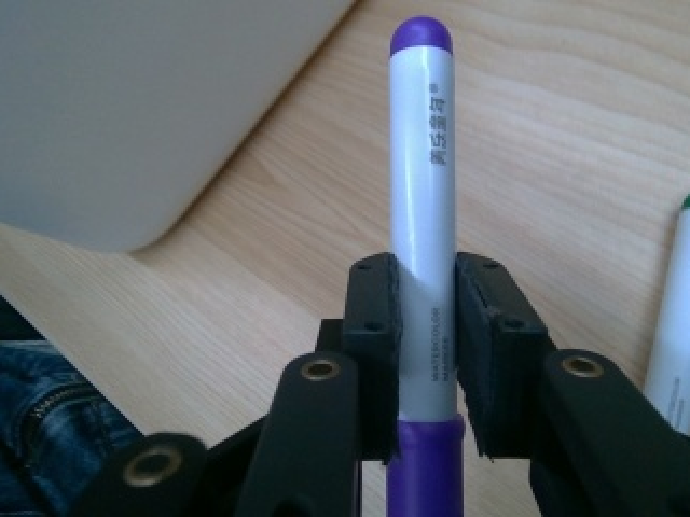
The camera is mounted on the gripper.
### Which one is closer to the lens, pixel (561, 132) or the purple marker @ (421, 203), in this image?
Looks like the purple marker @ (421, 203).

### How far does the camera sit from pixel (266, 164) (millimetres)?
Roughly 221 mm.

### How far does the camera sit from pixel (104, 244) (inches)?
It's about 7.9 in away.

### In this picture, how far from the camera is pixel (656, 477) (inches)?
Pixel (656, 477) sits about 1.9 in away.

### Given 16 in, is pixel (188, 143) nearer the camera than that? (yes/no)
Yes

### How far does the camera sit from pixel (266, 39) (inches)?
Roughly 7.6 in from the viewpoint.

